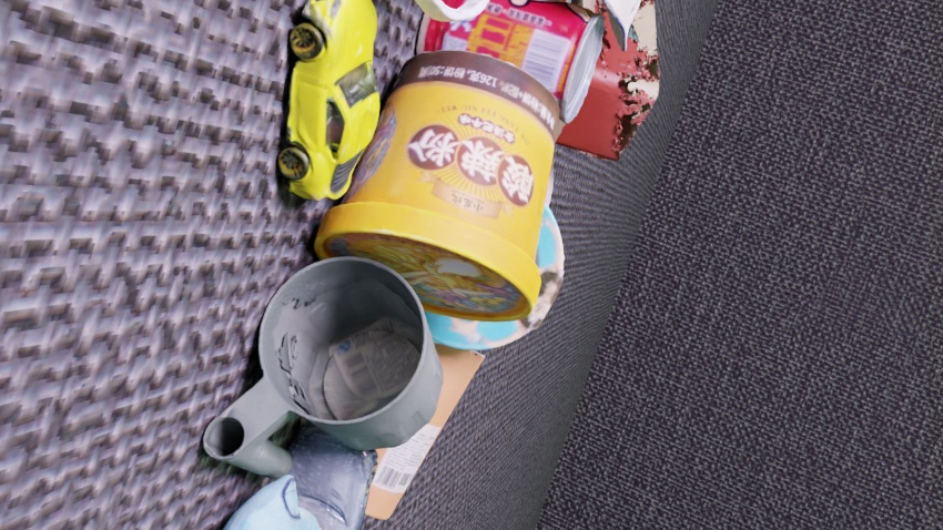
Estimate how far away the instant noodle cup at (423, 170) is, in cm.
54.5
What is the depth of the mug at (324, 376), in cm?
53.4
